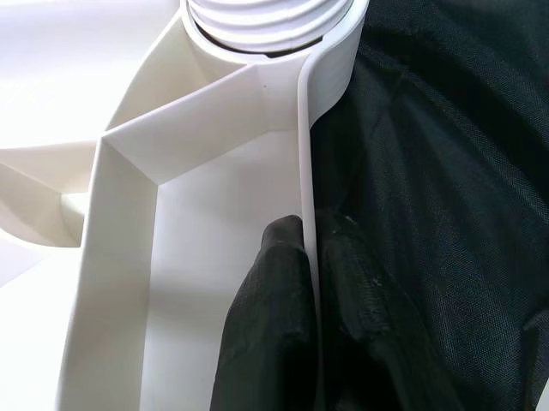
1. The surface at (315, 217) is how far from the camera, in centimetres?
8 centimetres
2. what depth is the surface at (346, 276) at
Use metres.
0.06 metres
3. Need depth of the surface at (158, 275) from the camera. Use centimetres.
13 centimetres
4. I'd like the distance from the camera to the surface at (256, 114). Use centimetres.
13 centimetres
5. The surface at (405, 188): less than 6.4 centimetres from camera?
no
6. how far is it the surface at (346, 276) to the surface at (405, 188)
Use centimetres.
6 centimetres
